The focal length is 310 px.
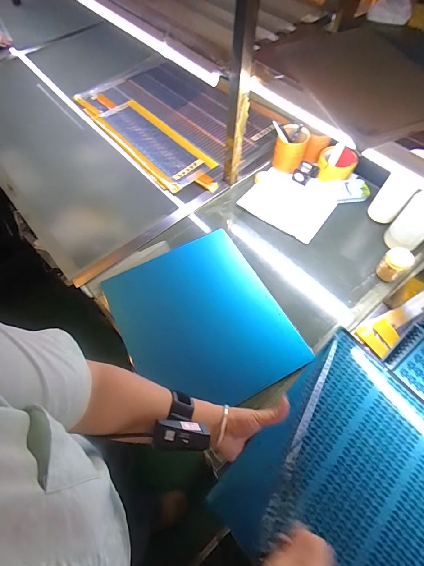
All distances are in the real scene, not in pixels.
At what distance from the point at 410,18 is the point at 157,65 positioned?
44.67 inches

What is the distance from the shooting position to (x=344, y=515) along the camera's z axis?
1.607ft

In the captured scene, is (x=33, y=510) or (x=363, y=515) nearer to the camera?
(x=33, y=510)

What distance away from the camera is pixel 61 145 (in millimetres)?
1146

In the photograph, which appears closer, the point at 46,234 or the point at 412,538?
the point at 412,538

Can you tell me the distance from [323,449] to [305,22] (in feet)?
2.837

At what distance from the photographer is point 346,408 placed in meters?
0.553

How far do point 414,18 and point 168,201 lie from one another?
136.3 cm

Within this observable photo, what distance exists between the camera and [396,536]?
1.630 ft

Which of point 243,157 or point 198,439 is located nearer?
point 198,439

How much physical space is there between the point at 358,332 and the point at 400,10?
1.510m

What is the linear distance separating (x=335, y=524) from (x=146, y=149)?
98.0 centimetres

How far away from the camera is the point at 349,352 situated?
590mm

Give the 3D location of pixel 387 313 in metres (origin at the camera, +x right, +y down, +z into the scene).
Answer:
(0.378, 0.065, 0.693)

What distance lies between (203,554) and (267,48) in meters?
1.294

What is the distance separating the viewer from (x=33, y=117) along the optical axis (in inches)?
45.35

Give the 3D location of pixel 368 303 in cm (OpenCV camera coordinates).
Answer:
(34.7, 4.4, 71.3)

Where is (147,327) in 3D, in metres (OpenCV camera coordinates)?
(-0.156, 0.105, 0.733)

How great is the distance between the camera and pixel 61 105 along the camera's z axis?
4.590 ft

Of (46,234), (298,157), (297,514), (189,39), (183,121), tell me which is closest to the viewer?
(297,514)

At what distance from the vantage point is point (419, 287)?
0.633 metres

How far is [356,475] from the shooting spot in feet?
1.692

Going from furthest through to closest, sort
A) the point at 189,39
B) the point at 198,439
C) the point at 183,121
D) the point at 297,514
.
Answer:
the point at 183,121 > the point at 189,39 > the point at 297,514 > the point at 198,439
